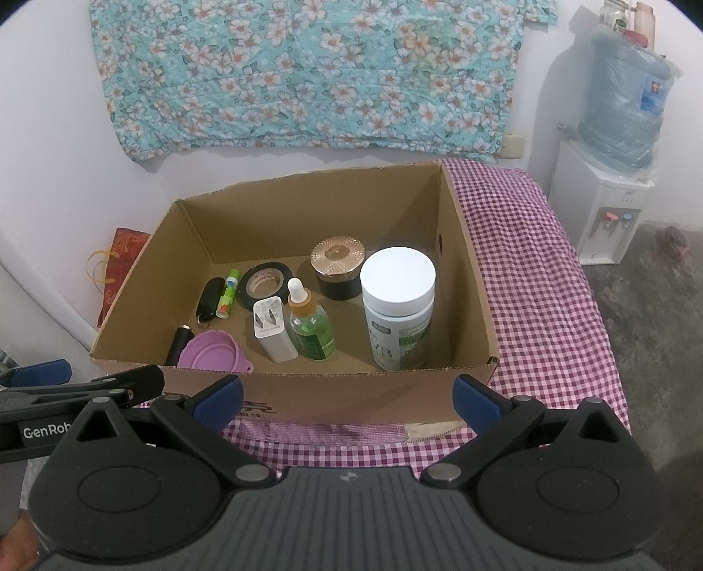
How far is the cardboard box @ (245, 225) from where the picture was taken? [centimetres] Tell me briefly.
Maybe 36.7 centimeters.
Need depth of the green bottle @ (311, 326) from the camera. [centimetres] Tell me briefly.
25.7 centimeters, roughly.
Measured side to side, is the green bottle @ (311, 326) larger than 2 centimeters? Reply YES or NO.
YES
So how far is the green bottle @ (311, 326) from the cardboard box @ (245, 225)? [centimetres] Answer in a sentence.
The distance is about 17.9 centimeters.
